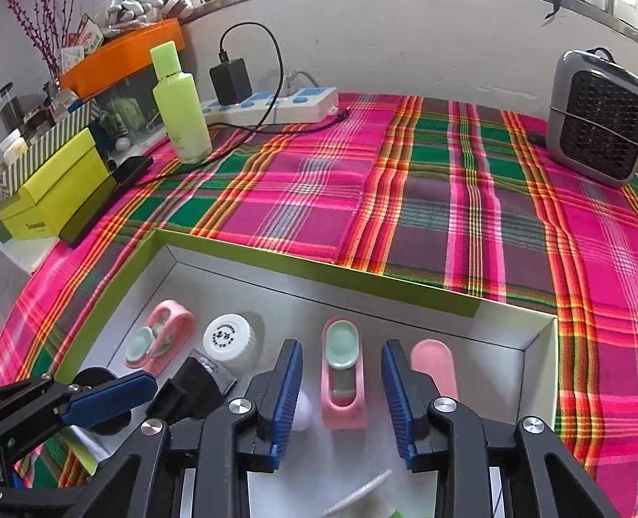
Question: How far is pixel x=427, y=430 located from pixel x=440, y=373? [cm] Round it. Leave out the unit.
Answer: 4

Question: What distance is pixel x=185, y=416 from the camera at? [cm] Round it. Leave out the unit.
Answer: 11

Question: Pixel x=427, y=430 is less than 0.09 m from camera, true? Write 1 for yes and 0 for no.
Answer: 1

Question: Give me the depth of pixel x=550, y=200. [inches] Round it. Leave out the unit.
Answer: 8

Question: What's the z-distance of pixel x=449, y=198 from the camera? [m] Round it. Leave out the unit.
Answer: 0.21

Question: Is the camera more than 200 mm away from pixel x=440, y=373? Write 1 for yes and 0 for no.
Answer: 0

